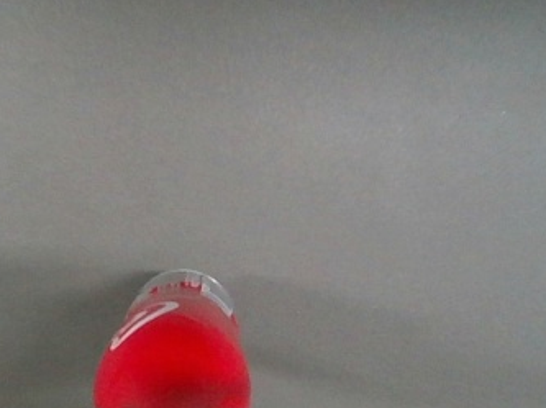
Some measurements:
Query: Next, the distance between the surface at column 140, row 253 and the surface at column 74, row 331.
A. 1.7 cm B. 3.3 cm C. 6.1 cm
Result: C.
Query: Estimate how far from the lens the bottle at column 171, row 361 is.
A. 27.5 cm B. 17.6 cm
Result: B.
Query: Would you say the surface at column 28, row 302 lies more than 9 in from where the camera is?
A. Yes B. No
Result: A.
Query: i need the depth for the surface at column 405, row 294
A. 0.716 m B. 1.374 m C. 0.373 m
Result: C.
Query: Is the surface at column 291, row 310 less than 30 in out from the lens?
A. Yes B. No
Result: A.
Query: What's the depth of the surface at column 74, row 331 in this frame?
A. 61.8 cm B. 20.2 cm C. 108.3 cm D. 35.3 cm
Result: D.
